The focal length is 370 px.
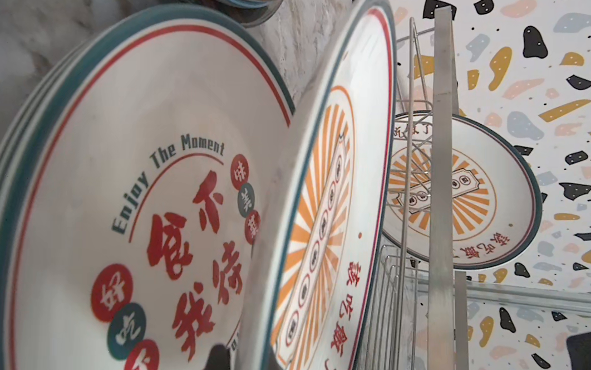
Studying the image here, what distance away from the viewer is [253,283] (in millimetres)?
70

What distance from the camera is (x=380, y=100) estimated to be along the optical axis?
0.190 metres

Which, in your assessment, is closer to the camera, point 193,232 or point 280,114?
point 193,232

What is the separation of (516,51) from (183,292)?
1.856ft

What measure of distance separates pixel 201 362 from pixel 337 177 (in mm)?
102

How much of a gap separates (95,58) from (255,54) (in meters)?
0.098

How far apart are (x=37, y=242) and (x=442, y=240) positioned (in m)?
0.240

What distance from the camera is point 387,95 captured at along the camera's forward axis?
0.629 feet

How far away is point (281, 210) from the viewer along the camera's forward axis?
0.072 metres

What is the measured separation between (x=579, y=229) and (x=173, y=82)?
832 millimetres

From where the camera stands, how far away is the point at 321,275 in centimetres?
17.0

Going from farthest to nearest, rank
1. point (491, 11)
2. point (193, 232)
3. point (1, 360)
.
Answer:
1. point (491, 11)
2. point (193, 232)
3. point (1, 360)

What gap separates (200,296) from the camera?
176 mm

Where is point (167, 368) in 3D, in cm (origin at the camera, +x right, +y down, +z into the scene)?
(-5.4, 7.1, 15.4)

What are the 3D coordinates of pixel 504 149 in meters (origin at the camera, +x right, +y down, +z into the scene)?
(0.220, -0.038, 0.444)

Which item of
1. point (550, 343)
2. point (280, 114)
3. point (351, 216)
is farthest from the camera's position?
point (550, 343)

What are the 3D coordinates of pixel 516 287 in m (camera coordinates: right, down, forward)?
(0.472, 0.205, 0.928)

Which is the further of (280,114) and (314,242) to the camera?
(280,114)

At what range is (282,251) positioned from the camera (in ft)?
0.234

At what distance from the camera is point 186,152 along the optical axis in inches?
6.41

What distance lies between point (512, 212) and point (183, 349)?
36.4 cm

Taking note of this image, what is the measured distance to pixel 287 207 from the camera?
7.2 centimetres
